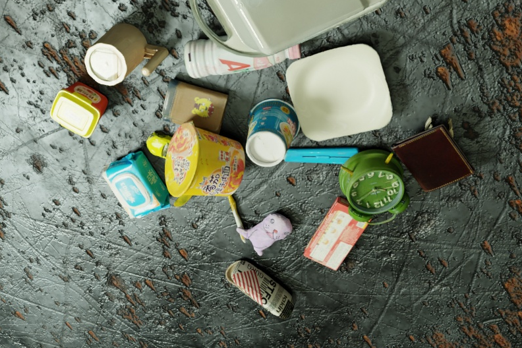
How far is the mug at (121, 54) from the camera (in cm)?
107.8
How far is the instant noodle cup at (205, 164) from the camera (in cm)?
112.6
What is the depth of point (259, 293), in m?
1.274
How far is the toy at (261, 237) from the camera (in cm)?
123.6
